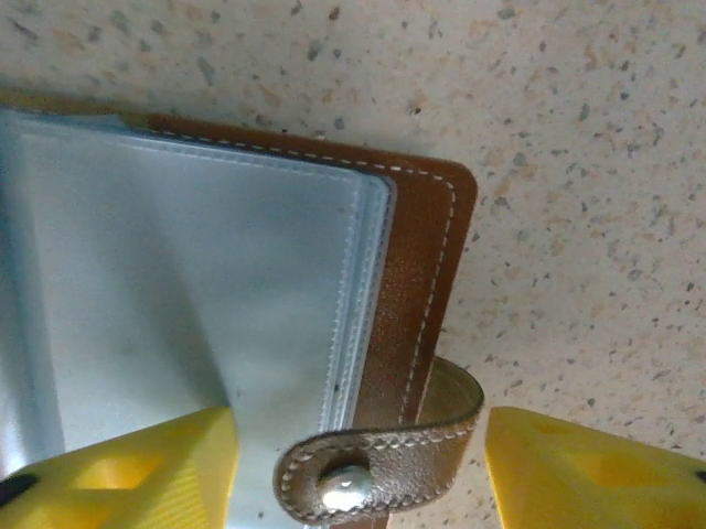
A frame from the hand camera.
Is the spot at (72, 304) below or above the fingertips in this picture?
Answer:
above
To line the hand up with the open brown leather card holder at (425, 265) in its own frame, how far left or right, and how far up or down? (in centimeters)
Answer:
right: 1.2 and up: 3.6
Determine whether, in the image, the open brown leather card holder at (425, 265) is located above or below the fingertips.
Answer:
above
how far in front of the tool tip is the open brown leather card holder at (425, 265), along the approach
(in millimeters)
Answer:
7
